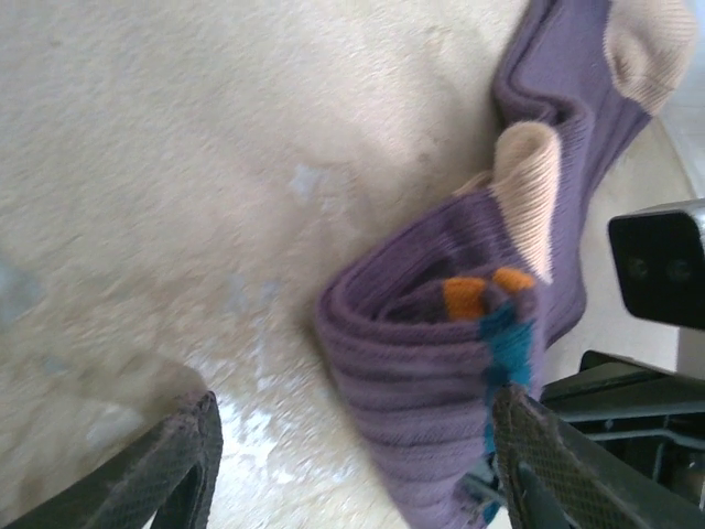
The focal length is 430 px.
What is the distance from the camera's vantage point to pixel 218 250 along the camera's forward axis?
0.094m

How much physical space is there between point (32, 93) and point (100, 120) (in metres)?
0.010

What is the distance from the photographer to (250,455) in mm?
106

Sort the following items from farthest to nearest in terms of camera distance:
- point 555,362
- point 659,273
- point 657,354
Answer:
point 657,354 > point 555,362 > point 659,273

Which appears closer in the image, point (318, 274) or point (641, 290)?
point (318, 274)

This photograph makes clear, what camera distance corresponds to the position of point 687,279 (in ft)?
0.464

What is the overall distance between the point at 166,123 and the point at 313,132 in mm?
35

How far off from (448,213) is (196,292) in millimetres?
66

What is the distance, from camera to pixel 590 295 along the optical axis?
226 mm

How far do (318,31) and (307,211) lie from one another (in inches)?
1.67

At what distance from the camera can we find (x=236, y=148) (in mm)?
93

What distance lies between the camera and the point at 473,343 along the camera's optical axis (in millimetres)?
91

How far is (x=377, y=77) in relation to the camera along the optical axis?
0.374 ft

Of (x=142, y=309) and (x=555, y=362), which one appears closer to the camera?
(x=142, y=309)

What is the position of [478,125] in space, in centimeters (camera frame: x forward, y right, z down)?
(14.4, 4.4, -4.6)

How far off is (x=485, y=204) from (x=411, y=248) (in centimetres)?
2.2

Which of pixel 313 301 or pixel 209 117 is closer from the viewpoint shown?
pixel 209 117

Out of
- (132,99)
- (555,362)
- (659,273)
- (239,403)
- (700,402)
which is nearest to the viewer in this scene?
(132,99)

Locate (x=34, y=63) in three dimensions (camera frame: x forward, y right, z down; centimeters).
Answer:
(6.9, -5.1, -3.2)

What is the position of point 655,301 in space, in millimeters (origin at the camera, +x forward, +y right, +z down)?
(156, 113, 15)

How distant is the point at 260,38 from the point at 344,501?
128mm

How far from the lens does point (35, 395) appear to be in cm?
7.6

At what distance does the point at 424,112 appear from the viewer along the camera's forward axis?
0.418 ft
